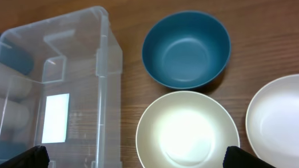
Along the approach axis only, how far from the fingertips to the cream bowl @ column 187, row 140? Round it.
Roughly 22 centimeters.
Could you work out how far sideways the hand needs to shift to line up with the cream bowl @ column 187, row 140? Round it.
Right: 11 centimeters.
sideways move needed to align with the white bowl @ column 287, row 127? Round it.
Right: 27 centimeters.
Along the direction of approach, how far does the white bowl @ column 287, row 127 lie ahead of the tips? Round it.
Roughly 19 centimeters.
